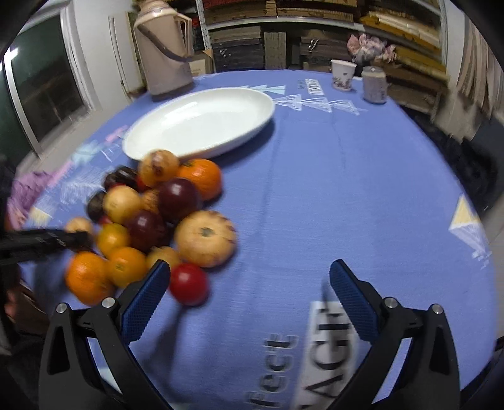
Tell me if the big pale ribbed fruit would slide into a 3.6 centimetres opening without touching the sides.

No

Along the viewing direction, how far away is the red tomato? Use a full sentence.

Seen from the camera, the red tomato lies at a depth of 11.6 centimetres.

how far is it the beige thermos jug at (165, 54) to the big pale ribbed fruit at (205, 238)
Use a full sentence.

The distance of the beige thermos jug from the big pale ribbed fruit is about 56.5 centimetres.

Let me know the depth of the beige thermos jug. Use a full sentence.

From the look of it, the beige thermos jug is 38.5 centimetres from the camera.

